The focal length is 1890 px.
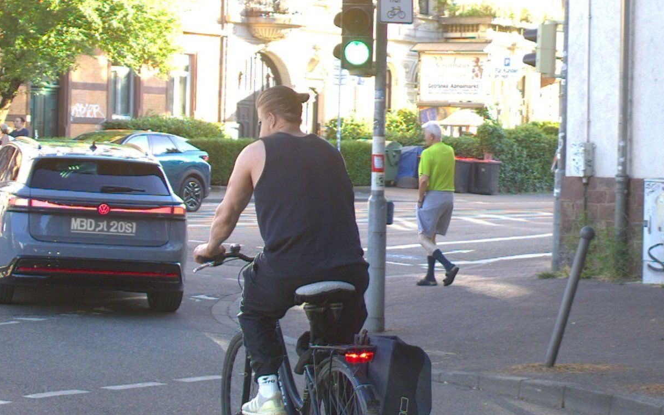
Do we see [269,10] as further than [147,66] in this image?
Yes

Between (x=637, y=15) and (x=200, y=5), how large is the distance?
1162 inches

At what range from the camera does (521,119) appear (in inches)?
2672

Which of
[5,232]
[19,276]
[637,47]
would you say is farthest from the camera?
[637,47]

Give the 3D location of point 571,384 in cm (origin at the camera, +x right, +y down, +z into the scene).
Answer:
(153, 113, 1207)

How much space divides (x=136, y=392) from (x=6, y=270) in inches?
213

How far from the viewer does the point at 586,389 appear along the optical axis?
38.4 feet

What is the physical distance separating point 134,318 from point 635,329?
450 cm

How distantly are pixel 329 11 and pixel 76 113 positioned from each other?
12108mm

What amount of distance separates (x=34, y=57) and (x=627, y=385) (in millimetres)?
33076

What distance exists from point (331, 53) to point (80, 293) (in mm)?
45082

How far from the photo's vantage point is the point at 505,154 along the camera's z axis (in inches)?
2312

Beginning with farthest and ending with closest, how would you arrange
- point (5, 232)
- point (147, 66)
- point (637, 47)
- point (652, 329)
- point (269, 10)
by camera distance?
1. point (269, 10)
2. point (147, 66)
3. point (637, 47)
4. point (5, 232)
5. point (652, 329)

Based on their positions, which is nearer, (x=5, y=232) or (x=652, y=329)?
(x=652, y=329)

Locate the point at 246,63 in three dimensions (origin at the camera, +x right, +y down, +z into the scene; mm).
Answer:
(-2599, -4375, 57508)

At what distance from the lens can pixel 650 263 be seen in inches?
765

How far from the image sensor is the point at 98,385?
39.0ft

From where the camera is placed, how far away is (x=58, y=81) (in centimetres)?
4301

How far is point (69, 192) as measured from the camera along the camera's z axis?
16690 mm

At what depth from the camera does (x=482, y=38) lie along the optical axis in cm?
6667

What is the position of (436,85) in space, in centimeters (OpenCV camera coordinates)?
(335, -392, 6060)

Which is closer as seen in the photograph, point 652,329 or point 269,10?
point 652,329

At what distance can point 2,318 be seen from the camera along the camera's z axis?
16339 millimetres
